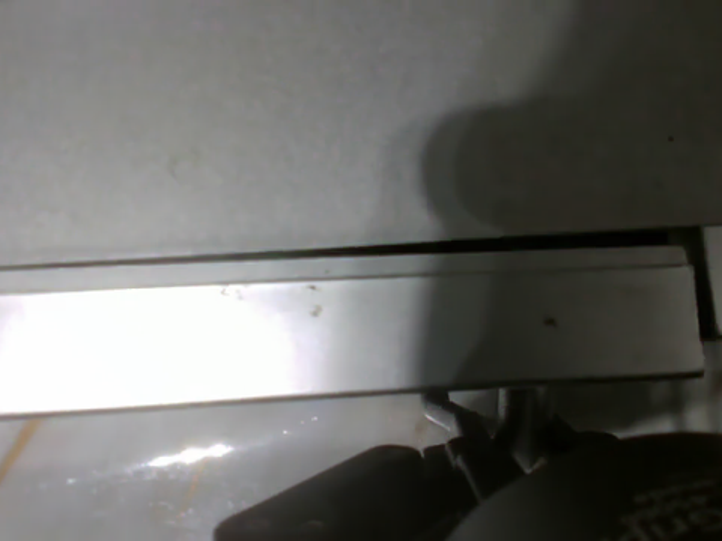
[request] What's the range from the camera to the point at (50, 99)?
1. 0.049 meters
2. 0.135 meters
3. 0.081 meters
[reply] 2
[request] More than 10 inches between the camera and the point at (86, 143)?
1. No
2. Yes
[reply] 1
